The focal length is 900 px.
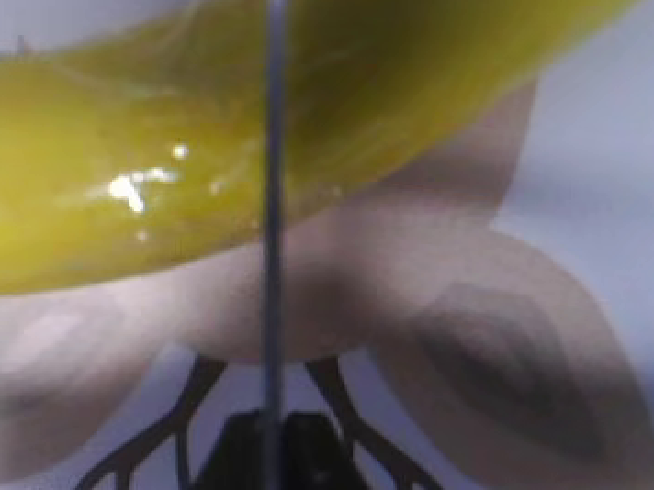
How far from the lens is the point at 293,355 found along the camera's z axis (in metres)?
0.157

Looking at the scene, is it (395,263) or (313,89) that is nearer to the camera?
(313,89)

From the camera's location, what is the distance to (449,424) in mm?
160

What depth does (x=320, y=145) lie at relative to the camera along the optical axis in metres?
0.123

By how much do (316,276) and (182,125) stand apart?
47 millimetres

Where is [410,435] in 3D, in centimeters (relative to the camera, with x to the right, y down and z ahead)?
(1.4, 3.3, 15.9)

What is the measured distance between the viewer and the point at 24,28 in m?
0.152

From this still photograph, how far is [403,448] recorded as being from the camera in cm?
15.9

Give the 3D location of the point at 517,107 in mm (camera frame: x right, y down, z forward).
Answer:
(33, -24, 158)

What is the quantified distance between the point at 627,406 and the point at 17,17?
0.125 meters

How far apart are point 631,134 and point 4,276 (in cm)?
10.7

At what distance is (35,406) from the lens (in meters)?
0.154

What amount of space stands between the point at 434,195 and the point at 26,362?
0.076m

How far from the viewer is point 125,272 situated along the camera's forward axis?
0.130 meters

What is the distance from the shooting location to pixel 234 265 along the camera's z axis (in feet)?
0.509

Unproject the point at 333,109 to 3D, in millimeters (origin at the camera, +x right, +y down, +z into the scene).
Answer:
(1, -18, 122)

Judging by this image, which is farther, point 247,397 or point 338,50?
point 247,397

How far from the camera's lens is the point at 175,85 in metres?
0.121

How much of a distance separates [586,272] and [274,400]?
0.059m

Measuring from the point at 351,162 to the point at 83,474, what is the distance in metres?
0.075

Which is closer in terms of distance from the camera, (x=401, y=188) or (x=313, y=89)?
(x=313, y=89)
